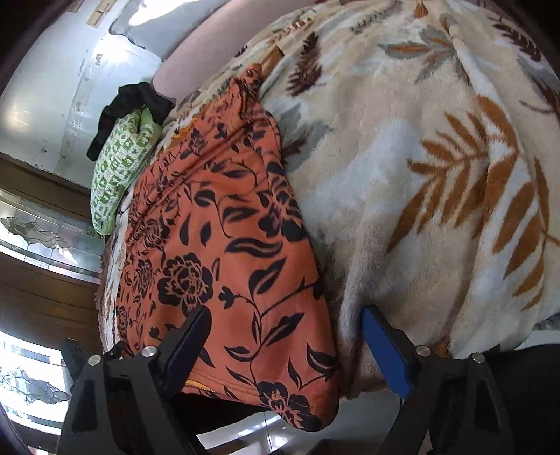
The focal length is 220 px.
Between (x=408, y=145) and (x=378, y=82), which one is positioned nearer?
(x=408, y=145)

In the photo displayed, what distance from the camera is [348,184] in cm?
13.8

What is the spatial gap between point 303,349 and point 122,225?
80.1 cm

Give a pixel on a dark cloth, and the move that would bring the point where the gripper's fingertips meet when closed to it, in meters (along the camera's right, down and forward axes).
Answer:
(133, 102), offset (-0.548, -0.561, 0.372)

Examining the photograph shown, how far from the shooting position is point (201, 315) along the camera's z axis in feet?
0.34

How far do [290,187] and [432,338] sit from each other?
0.485 feet

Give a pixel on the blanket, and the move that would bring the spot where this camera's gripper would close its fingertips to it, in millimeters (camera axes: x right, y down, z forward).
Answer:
(437, 174), offset (92, -80, -28)

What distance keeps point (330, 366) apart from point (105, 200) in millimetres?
867

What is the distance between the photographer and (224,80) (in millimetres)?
399

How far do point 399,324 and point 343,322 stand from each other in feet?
0.11

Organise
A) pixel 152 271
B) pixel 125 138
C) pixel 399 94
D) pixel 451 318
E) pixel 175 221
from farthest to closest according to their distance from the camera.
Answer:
pixel 125 138, pixel 152 271, pixel 175 221, pixel 399 94, pixel 451 318

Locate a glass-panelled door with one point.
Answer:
[31, 230]

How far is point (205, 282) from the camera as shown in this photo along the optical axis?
18.8 centimetres

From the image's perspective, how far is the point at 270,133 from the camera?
0.20 meters

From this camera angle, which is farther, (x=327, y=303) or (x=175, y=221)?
(x=175, y=221)

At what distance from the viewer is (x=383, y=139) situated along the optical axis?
12.0cm

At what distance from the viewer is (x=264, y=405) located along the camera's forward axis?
143mm

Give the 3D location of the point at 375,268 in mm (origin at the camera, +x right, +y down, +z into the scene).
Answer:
(49, 12, 109)

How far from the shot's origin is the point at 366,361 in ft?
0.35

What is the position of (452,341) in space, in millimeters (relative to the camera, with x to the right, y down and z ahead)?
(90, 51, 80)
